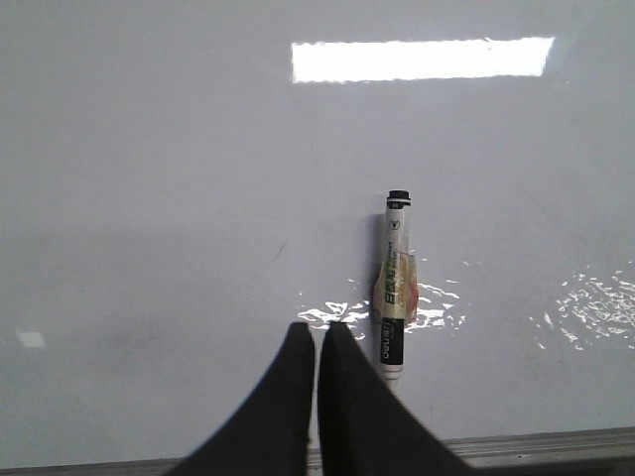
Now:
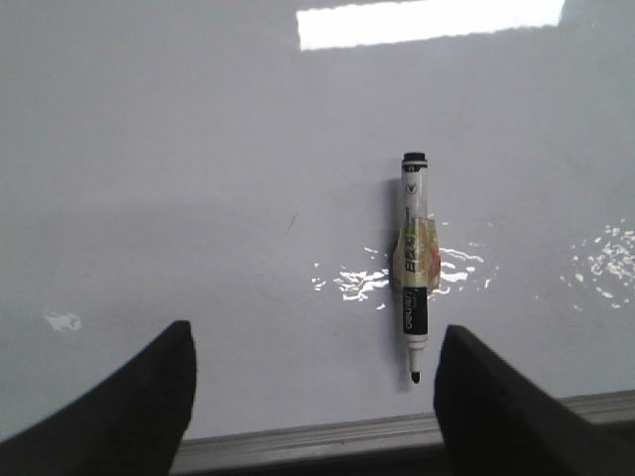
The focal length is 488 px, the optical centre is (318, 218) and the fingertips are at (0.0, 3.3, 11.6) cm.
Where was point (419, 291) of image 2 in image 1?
[397, 322]
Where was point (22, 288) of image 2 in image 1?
[15, 303]
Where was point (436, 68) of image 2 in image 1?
[423, 110]
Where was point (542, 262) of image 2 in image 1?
[513, 302]
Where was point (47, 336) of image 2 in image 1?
[37, 353]
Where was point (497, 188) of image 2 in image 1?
[474, 230]
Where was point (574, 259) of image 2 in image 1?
[543, 301]
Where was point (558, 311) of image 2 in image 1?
[525, 350]
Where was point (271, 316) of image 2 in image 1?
[256, 341]
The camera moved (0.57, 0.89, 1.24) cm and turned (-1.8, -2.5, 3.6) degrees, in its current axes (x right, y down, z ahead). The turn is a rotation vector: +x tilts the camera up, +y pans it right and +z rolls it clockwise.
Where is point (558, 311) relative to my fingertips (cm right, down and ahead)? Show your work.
Same point in image 1: (525, 350)
Lens distortion: small, but there's too little parallax to triangulate reliably
Depth by eye ≈ 31.5 cm
Right of the camera ≈ 15.3 cm
Down from the camera ≈ 6.0 cm
From the fingertips = (right, down, depth) − fingertips = (15.3, 6.0, 31.5) − (0.0, 3.3, 11.6) = (15.3, 2.7, 19.9) cm
If I closed now, would that point be between the fingertips? no
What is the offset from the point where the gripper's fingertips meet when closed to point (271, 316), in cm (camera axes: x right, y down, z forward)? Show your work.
Same point in image 1: (256, 341)
Lens distortion: small, but there's too little parallax to triangulate reliably
Depth by eye ≈ 30.4 cm
Right of the camera = (x − centre x) × depth ÷ focal length = (271 − 318) × 30.4 ÷ 488 = -2.9 cm
Down from the camera = (y − centre y) × depth ÷ focal length = (316 − 218) × 30.4 ÷ 488 = 6.1 cm
From the fingertips = (right, down, depth) − fingertips = (-2.9, 6.1, 30.4) − (0.0, 3.3, 11.6) = (-2.9, 2.8, 18.8) cm
If I closed now, would that point be between the fingertips? no
